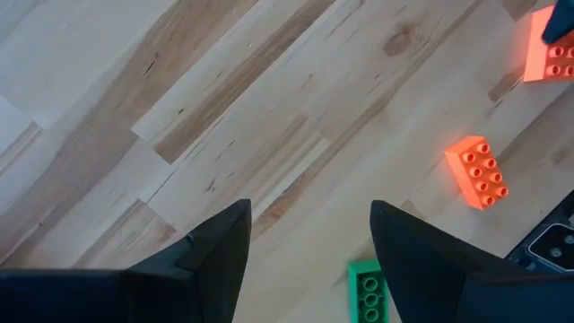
If the end effector wanted to touch the orange block at (549, 58), how should it shift along each of its own axes (cm)? Answer in a sentence.
Answer:
Relative to the jaws and in their own frame, the orange block at (549, 58) is 23.0 cm to the right, 5.6 cm up and 18.8 cm forward.
In this wrist-cam shot, should you move up or down to point straight at the green block at (368, 283)? Answer in a sentence.
Answer:
To point right at the green block at (368, 283), the image-frame shift for the gripper is down.
Give me the fingertip distance to the orange-red studded block at (471, 160). Measure in cm. Answer in a sentence.
Answer:
The gap from the gripper tips to the orange-red studded block at (471, 160) is around 22.5 cm.
